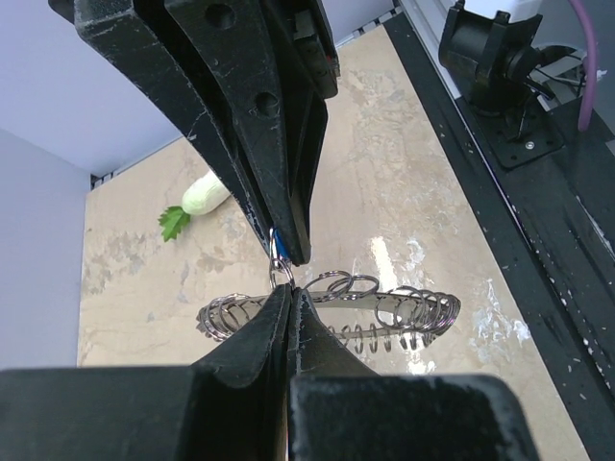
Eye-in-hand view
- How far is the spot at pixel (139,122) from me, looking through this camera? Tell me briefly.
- Maybe 760 mm.
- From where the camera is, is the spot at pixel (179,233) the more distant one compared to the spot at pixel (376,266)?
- yes
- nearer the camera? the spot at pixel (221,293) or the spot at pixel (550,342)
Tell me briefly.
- The spot at pixel (550,342), it seems.
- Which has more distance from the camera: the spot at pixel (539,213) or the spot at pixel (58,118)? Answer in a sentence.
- The spot at pixel (58,118) is the farther one.
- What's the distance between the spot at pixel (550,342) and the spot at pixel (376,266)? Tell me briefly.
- ~203 mm
